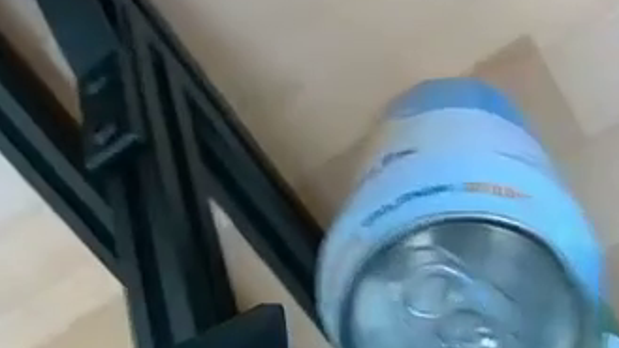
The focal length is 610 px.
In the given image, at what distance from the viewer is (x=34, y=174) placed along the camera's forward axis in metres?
0.255

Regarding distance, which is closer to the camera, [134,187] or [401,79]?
[134,187]

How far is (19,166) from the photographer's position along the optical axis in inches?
10.05

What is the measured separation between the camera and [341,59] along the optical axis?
0.236m

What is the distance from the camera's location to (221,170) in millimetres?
239

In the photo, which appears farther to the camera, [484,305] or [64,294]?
[64,294]

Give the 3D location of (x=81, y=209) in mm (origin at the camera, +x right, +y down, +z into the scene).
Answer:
(-87, 15, 257)

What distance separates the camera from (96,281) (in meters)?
0.286

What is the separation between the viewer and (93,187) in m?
0.251

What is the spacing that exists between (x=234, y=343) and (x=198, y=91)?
162mm

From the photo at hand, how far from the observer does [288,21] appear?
0.236m

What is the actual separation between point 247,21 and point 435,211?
0.468ft

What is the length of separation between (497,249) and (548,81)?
123 mm

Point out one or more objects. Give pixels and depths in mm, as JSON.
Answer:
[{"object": "black frame rail", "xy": [134, 164], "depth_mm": 195}, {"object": "silver soda can", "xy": [461, 324], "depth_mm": 129}]

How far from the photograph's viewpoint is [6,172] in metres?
0.275

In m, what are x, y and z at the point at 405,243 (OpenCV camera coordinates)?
(0.020, 0.015, 0.127)

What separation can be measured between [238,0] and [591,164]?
0.149m

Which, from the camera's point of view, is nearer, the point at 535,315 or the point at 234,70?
the point at 535,315
